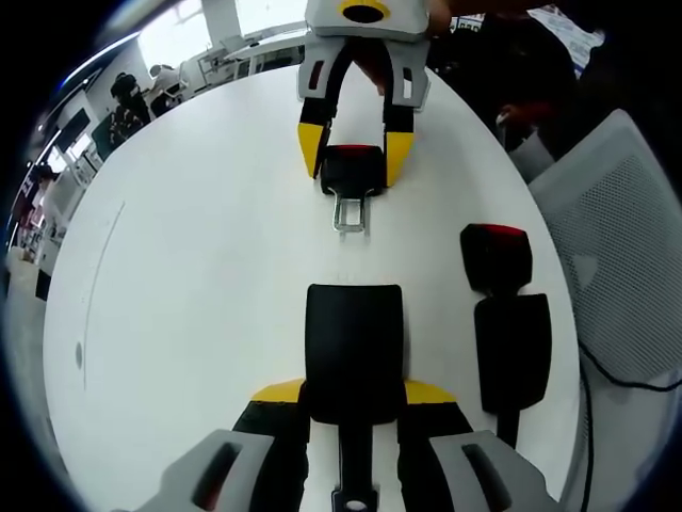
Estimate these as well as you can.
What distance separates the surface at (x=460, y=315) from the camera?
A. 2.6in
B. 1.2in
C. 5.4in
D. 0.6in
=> C
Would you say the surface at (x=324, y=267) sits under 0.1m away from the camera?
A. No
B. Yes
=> A
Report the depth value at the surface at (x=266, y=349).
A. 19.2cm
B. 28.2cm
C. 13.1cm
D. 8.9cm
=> C
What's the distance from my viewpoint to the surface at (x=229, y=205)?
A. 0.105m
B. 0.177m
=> B
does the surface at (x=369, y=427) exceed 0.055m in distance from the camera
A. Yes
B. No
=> A
